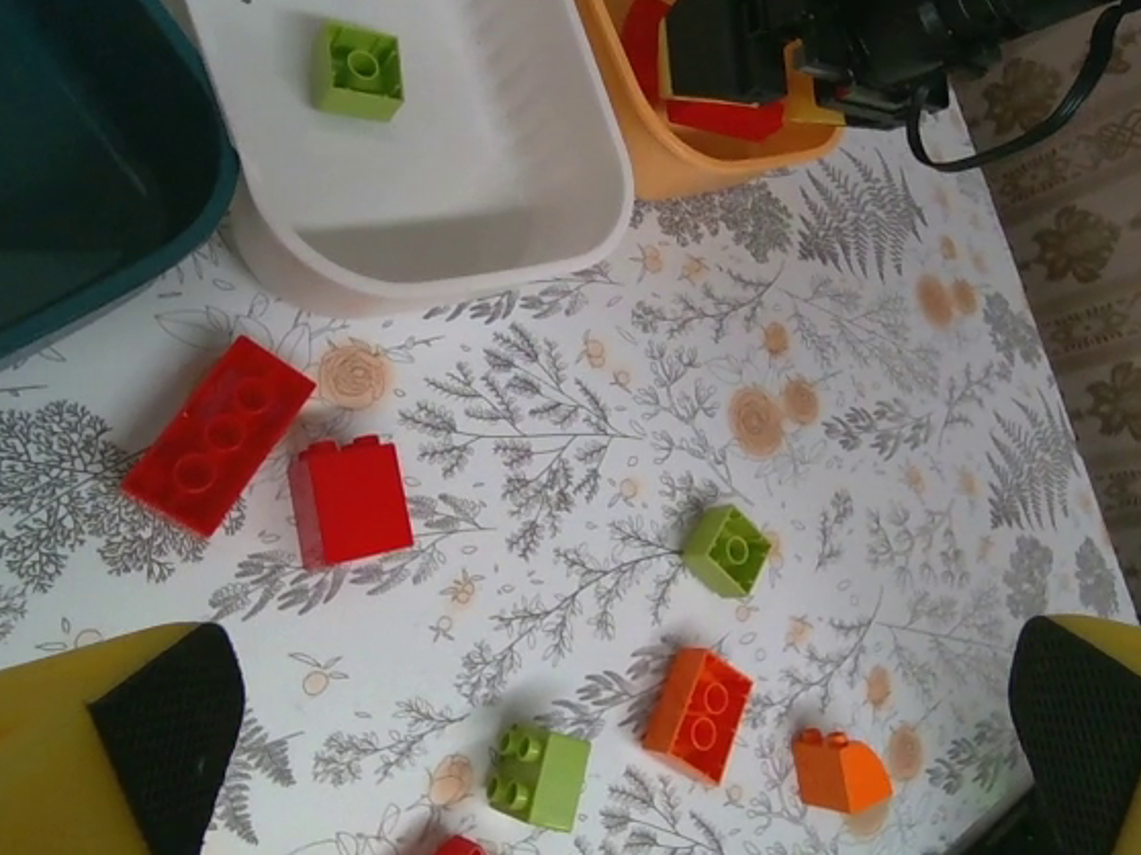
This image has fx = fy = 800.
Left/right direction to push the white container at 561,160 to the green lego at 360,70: left.
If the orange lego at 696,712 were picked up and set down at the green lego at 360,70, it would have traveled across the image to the left.
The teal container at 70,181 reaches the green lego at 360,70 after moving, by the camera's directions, 85 millimeters right, 60 millimeters up and 58 millimeters forward.
